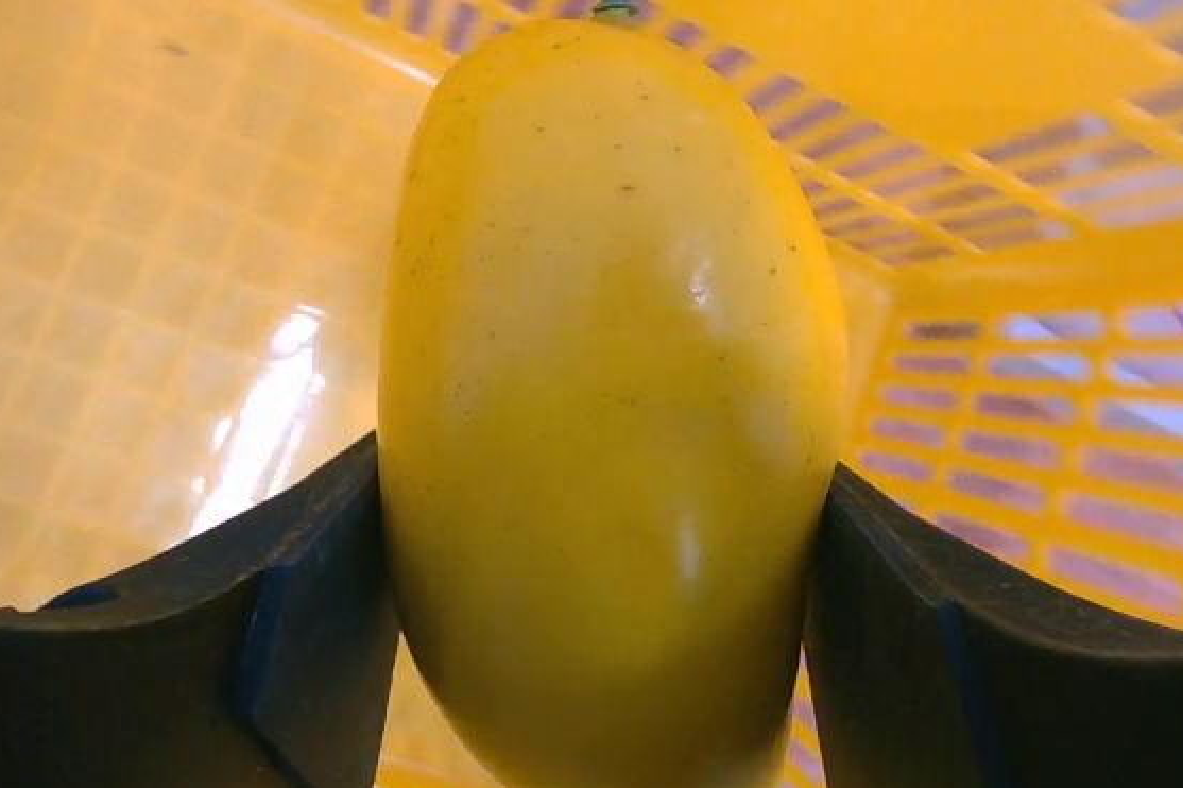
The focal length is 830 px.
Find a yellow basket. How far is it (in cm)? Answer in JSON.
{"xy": [1001, 37], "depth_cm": 18.6}
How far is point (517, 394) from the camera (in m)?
0.095
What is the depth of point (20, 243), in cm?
27.5
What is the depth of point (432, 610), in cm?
10.5
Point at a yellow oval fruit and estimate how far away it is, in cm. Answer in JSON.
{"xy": [612, 362], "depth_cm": 9.4}
